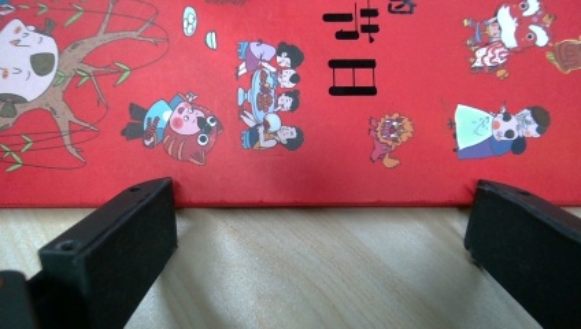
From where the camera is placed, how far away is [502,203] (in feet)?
0.232

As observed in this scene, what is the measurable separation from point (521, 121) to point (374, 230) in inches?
2.09

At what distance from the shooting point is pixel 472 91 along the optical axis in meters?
0.086

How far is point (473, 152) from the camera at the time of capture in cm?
8.4

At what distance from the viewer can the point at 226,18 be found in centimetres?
9.1

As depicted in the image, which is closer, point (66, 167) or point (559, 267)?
point (559, 267)

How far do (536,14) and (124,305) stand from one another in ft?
0.443

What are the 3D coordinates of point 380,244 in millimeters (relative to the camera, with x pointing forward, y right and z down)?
(95, 29, 26)

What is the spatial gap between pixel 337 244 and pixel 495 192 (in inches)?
1.80

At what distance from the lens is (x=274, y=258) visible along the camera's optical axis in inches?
3.67

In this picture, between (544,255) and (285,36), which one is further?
(285,36)

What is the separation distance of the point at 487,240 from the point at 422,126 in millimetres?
34

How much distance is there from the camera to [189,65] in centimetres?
8.9

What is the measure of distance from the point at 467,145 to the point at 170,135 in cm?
8.6

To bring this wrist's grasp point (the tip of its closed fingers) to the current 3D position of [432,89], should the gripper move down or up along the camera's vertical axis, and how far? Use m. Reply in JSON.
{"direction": "up", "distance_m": 0.028}

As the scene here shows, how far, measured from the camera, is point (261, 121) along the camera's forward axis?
0.284 feet

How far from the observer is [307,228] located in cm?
9.7

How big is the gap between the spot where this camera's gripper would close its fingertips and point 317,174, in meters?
0.028

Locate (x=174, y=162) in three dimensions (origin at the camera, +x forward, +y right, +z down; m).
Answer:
(0.086, -0.033, -0.001)

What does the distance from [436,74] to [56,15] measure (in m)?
0.119

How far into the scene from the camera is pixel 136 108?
0.288 feet

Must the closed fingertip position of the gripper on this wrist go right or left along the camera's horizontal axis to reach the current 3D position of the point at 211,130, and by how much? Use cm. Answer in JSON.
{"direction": "left", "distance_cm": 3.2}

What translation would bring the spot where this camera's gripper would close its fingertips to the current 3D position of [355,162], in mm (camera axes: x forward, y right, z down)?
(-28, 10, -7)

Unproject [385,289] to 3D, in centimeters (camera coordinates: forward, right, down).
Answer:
(8.8, 2.8, 3.7)
